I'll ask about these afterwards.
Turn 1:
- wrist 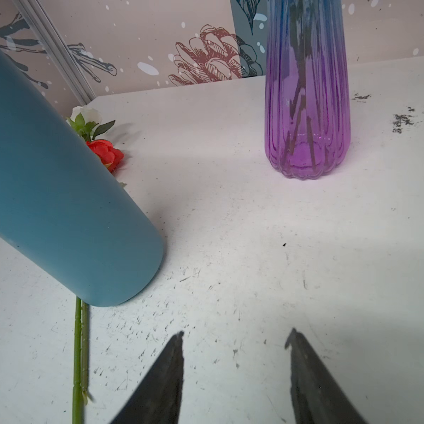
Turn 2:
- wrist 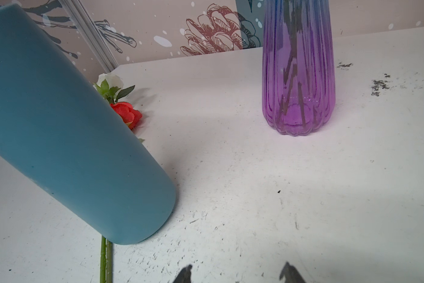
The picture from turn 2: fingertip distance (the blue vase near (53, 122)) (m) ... 0.164
